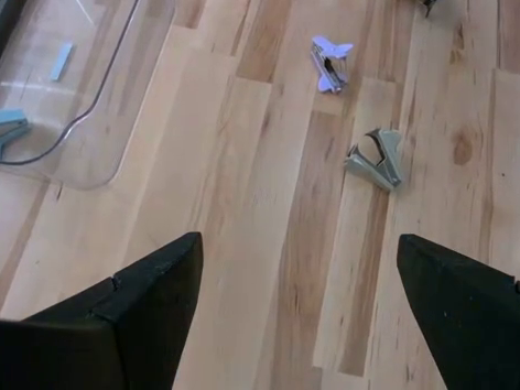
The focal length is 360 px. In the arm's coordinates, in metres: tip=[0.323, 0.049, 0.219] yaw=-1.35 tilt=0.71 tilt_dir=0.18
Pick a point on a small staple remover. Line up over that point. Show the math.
Small staple remover: pixel (382, 173)
Going straight down, the gripper lands at: (277, 303)
Error right in the image ≈ 0.097 m
Error up in the image ≈ 0.112 m
Image right, in the arm's axes = (cos(yaw), sin(yaw)) = (cos(-1.35), sin(-1.35)) = (0.219, -0.976)
Image up, in the arm's axes = (-sin(yaw), cos(yaw)) = (0.976, 0.219)
Move = error right * image right + error up * image up = 0.097 * (0.219, -0.976) + 0.112 * (0.976, 0.219) = (0.131, -0.070) m
Goal = tip + move = (0.323, 0.049) + (0.131, -0.070) = (0.454, -0.021) m
Length of the move = sqrt(0.131^2 + (-0.070)^2) = 0.149 m
Already lined up (within 0.02 m)? 0.149 >= 0.02, so no
